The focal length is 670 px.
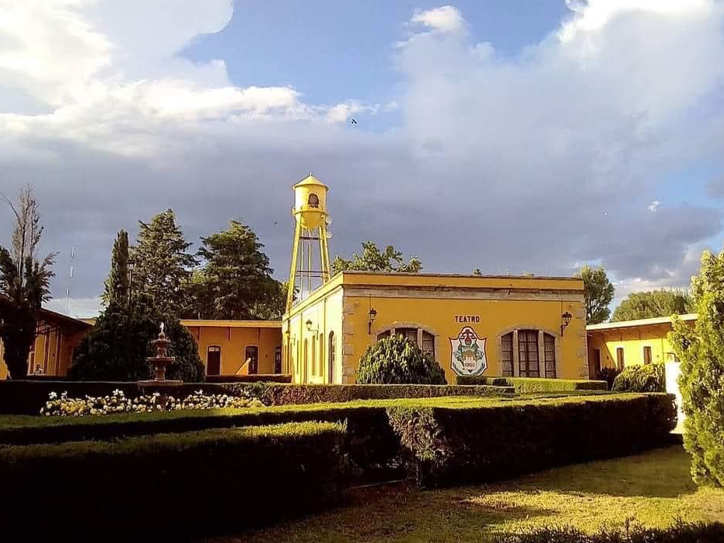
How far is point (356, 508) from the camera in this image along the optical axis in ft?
24.6

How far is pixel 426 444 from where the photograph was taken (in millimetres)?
8642

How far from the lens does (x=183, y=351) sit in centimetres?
2075

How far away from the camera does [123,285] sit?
24984mm

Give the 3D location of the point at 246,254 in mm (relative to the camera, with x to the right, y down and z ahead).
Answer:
(-9019, -1301, 52087)

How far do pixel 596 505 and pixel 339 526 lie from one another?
2.96 m

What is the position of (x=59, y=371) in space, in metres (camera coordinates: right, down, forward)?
(-16.17, 5.35, 35.51)

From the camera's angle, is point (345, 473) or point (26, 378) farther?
point (26, 378)

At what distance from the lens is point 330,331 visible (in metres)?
26.1

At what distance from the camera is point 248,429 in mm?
7008

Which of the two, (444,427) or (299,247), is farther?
(299,247)

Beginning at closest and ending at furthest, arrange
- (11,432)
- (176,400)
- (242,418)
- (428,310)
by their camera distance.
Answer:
(11,432) → (242,418) → (176,400) → (428,310)

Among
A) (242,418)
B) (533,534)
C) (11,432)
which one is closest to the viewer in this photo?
(533,534)

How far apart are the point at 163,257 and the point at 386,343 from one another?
123 feet

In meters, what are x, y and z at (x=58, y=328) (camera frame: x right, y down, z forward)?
(-15.37, 2.90, 33.64)

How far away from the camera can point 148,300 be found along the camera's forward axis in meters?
21.7

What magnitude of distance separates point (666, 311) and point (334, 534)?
52.2 m

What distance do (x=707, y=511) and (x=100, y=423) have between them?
21.1 feet

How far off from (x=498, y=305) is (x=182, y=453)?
67.1 ft

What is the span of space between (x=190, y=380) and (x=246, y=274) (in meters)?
31.4

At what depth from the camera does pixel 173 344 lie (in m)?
20.5

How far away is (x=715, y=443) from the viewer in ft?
21.2

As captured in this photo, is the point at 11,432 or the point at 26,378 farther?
the point at 26,378
